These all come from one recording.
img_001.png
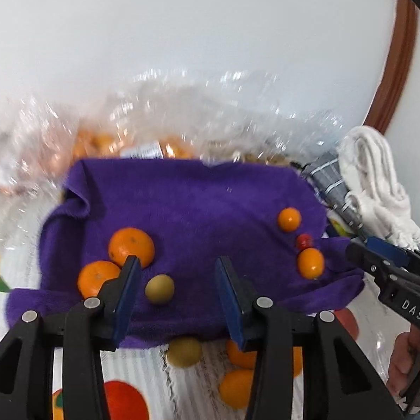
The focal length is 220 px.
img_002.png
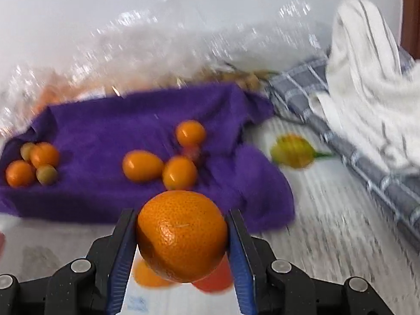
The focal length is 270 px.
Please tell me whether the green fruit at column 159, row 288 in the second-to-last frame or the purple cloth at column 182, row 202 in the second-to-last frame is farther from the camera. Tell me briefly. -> The purple cloth lies farther out.
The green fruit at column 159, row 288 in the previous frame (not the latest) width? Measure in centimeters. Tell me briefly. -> Best guess: 2.5 cm.
